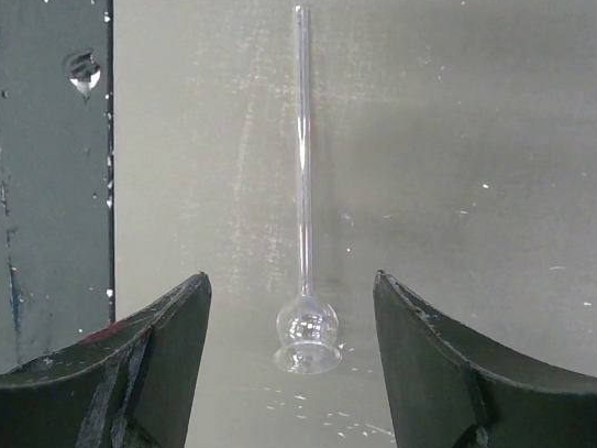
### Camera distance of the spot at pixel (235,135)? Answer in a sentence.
In camera coordinates, the spot at pixel (235,135) has a depth of 8.6 inches.

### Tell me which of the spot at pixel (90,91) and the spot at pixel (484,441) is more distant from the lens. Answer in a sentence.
Ranking the spot at pixel (90,91) and the spot at pixel (484,441) by depth, the farther comes out as the spot at pixel (90,91).

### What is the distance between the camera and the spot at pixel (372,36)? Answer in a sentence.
Looking through the camera, the spot at pixel (372,36) is about 7.8 inches away.

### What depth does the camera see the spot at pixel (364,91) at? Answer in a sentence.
From the viewpoint of this photo, the spot at pixel (364,91) is 8.0 inches away.

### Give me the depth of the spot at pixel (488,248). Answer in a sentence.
The spot at pixel (488,248) sits 8.3 inches from the camera.

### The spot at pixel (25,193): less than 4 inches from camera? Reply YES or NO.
NO

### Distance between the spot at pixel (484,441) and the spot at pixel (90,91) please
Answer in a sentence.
Going straight from the spot at pixel (484,441) to the spot at pixel (90,91) covers 9.2 inches.

